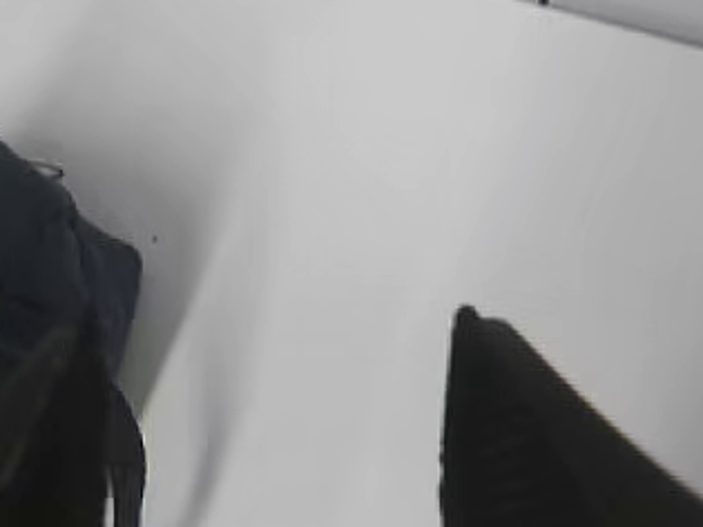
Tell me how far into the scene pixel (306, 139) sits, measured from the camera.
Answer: The depth is 58.2 centimetres.
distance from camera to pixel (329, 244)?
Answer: Roughly 56.3 centimetres from the viewpoint.
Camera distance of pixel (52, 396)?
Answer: The depth is 9.8 centimetres.
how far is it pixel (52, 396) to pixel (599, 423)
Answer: It comes to 4.8 centimetres.
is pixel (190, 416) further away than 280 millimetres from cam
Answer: yes
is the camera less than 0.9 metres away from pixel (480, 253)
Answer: yes
